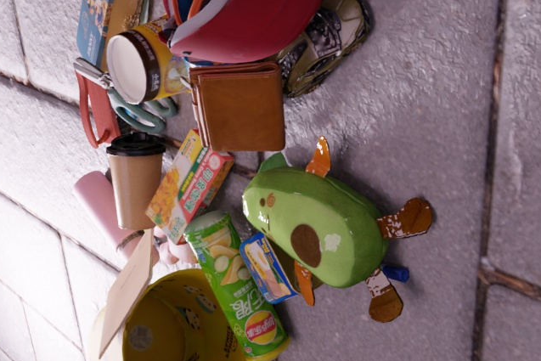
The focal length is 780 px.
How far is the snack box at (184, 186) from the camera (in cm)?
112.0
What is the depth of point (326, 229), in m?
0.87
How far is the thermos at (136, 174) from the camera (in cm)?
120.6
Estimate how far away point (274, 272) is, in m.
1.00
